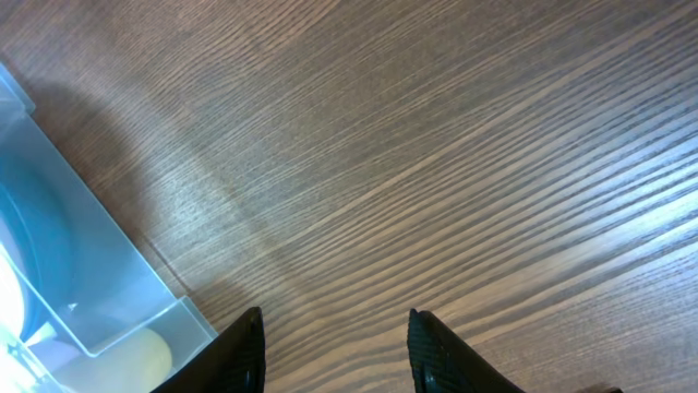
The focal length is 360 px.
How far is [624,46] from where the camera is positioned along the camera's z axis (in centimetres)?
21.4

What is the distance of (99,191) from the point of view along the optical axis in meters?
0.302

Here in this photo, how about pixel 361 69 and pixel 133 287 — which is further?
pixel 133 287

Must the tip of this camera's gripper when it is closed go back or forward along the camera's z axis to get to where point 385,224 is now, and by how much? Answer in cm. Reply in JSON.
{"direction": "forward", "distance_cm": 17.1}

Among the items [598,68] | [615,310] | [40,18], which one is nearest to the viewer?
[598,68]

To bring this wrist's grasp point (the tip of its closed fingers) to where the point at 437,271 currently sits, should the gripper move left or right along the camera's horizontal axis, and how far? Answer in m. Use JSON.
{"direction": "right", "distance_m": 0.070}

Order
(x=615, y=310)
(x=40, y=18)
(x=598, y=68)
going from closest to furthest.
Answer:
(x=598, y=68), (x=615, y=310), (x=40, y=18)

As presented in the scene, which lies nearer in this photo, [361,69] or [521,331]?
[361,69]

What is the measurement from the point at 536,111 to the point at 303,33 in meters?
0.165

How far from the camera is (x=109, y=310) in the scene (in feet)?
1.068

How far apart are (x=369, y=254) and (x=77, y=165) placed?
259 millimetres

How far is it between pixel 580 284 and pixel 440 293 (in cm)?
9.9

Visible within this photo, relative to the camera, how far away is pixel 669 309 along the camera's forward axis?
0.807 feet

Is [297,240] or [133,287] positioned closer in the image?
[297,240]

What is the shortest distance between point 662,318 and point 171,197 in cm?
38.0

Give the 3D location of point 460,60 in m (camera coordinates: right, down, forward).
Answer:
(0.075, -0.088, 0.231)

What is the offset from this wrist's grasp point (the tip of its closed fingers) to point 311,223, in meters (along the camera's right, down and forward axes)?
(-0.027, -0.013, 0.181)

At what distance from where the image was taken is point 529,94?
229mm

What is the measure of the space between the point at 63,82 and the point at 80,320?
217mm

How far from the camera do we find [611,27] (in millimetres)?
213

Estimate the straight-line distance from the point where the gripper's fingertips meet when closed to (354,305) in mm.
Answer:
199

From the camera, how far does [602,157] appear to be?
0.230 m

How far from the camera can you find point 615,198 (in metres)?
0.235

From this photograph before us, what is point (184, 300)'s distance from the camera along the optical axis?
0.313 meters

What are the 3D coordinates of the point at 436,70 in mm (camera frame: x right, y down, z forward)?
(61, -83, 235)

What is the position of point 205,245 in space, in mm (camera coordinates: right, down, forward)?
(-118, 42, 297)

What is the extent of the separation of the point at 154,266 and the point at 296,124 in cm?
18.3
